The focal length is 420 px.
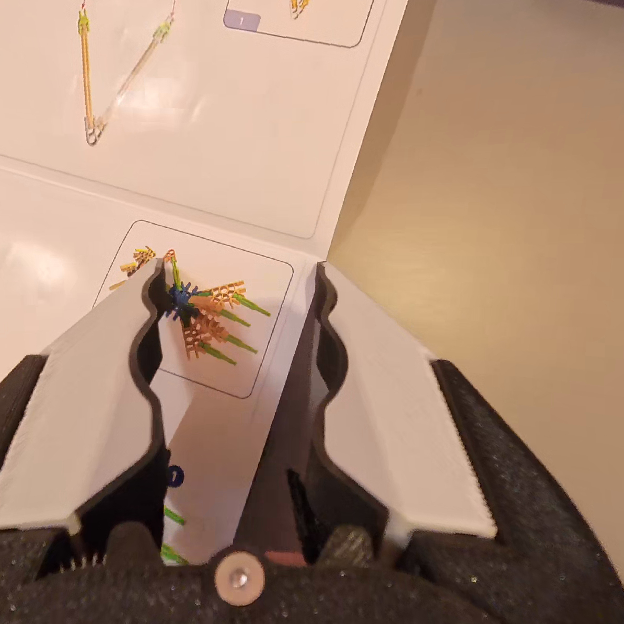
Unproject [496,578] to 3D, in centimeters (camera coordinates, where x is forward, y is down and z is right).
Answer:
(6.0, 3.5, 2.3)

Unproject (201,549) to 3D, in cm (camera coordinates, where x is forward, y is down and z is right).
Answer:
(14.4, 8.3, -4.0)

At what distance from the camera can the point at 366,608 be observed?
5.1 cm

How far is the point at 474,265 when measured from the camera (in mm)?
157

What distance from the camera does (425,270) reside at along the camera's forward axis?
0.517 feet

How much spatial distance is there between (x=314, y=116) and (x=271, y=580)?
14.9 cm

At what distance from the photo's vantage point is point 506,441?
81 millimetres

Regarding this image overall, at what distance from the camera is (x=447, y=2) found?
15.8 centimetres

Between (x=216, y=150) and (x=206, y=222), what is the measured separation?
0.089 feet

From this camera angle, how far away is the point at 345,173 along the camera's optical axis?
0.158 m

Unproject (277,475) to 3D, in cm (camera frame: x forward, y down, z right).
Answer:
(15.2, 5.9, -1.4)

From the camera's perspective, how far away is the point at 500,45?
15.8 centimetres

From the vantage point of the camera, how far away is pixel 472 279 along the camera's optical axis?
157 mm

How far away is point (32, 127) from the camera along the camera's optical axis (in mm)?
155
